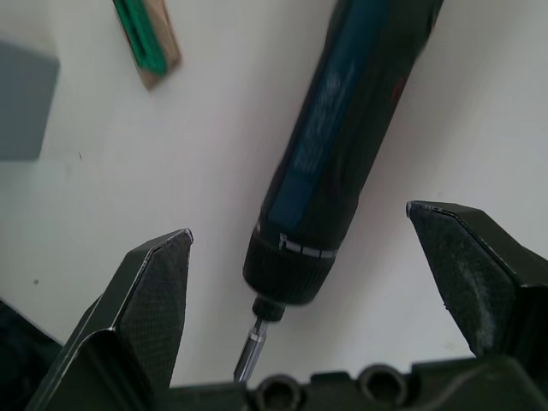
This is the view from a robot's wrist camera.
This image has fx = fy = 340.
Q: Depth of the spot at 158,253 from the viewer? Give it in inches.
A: 3.2 inches
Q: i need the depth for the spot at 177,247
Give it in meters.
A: 0.096 meters
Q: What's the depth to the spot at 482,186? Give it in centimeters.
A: 13.5 centimeters
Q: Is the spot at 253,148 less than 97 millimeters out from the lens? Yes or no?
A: no
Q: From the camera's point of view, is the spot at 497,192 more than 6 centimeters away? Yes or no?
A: yes
